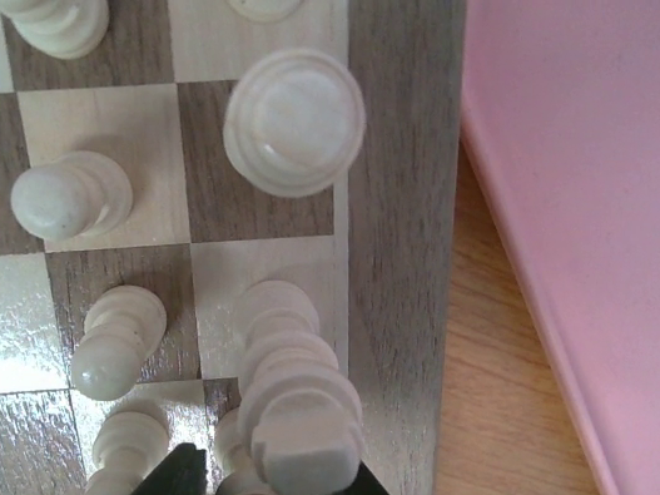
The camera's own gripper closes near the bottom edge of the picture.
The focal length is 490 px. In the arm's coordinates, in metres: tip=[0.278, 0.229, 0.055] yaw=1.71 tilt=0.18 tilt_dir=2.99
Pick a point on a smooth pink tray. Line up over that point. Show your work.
Smooth pink tray: at (575, 188)
Spot straight below the gripper: (267, 473)
Error right in the image ≈ 0.080 m
Error up in the image ≈ 0.052 m
Image right, in the arm's axes = (cos(yaw), sin(yaw)) = (cos(1.71), sin(1.71)) = (-0.139, 0.990)
Image up, in the arm's axes = (-sin(yaw), cos(yaw)) = (-0.990, -0.139)
Move = error right * image right + error up * image up = 0.080 * (-0.139, 0.990) + 0.052 * (-0.990, -0.139) = (-0.063, 0.072) m
Target = tip + move = (0.278, 0.229) + (-0.063, 0.072) = (0.215, 0.301) m
Length of the move = sqrt((-0.063)^2 + 0.072^2) = 0.096 m
Lined up to begin with (within 0.02 m)? 0.096 >= 0.02, so no
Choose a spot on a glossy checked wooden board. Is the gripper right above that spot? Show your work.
Glossy checked wooden board: at (402, 188)
Spot straight below the gripper: (267, 473)
Error right in the image ≈ 0.028 m
Error up in the image ≈ 0.053 m
Image right, in the arm's axes = (cos(yaw), sin(yaw)) = (cos(1.71), sin(1.71)) = (-0.139, 0.990)
Image up, in the arm's axes = (-sin(yaw), cos(yaw)) = (-0.990, -0.139)
Move = error right * image right + error up * image up = 0.028 * (-0.139, 0.990) + 0.053 * (-0.990, -0.139) = (-0.056, 0.020) m
Target = tip + move = (0.278, 0.229) + (-0.056, 0.020) = (0.222, 0.249) m
Length of the move = sqrt((-0.056)^2 + 0.020^2) = 0.059 m
Lined up (within 0.02 m)? 0.059 >= 0.02, so no
